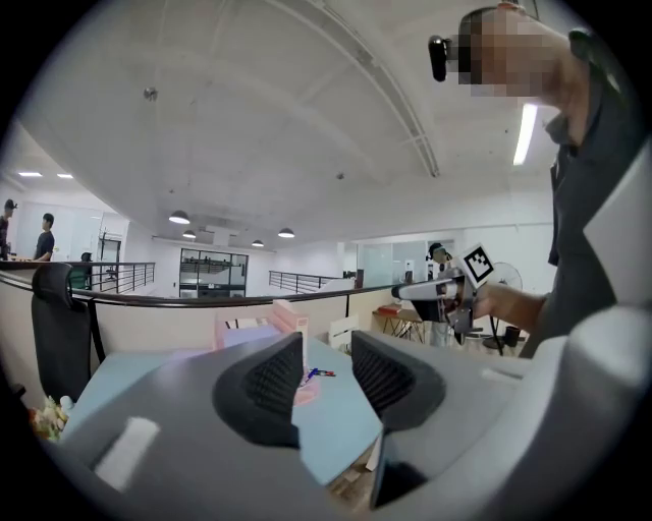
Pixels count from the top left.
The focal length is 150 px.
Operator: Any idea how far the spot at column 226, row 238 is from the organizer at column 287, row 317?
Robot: 642.4 centimetres or so.
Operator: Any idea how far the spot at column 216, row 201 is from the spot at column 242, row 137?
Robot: 290.1 centimetres or so.
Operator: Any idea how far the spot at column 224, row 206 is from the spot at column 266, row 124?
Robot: 357.6 centimetres or so.
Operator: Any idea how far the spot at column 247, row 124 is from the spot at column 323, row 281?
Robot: 471.4 centimetres or so.
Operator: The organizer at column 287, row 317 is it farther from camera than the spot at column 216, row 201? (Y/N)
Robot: N
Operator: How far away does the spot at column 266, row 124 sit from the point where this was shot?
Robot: The depth is 200.1 centimetres.
